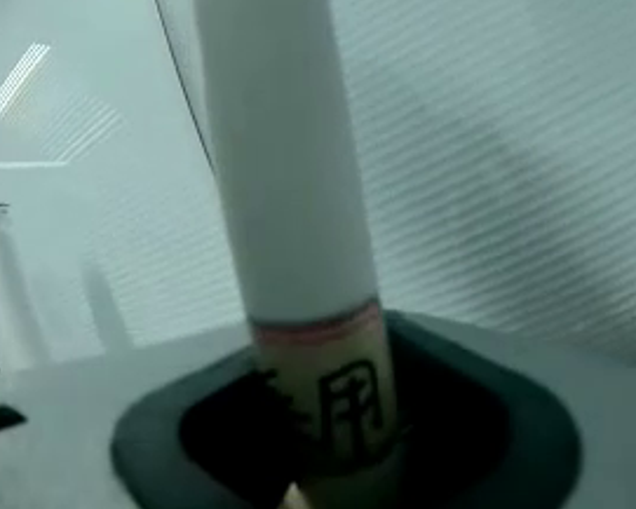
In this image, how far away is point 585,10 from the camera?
1.162 ft

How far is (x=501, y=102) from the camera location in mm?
456

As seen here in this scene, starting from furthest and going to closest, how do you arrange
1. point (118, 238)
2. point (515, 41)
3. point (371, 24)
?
point (118, 238)
point (371, 24)
point (515, 41)

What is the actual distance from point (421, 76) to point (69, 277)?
1094mm

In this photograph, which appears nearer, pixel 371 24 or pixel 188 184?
pixel 371 24

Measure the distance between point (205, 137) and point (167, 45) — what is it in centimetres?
22.8

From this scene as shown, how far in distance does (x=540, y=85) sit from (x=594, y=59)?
9.9cm

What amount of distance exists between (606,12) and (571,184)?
0.282 meters

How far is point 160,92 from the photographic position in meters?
0.681

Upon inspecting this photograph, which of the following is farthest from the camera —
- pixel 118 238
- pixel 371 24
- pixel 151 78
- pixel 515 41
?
pixel 118 238

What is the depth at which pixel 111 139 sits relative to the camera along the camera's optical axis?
2.543 ft

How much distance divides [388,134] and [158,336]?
0.736 m

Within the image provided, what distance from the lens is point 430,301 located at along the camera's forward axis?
0.603 meters

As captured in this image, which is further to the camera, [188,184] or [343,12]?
[188,184]

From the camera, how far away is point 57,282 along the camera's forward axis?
1026 millimetres

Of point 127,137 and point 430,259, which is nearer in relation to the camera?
point 430,259

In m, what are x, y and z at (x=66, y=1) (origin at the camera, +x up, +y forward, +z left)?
(0.647, 0.736, 0.753)

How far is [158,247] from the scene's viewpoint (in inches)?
31.51

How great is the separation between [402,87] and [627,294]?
1.678 feet

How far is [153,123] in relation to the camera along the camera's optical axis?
2.328 feet

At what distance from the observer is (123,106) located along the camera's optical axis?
0.734m

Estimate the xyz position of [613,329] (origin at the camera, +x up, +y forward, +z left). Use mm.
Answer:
(-160, 496, -480)

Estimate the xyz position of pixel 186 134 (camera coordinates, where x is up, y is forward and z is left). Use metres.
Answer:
(0.231, 0.683, 0.274)
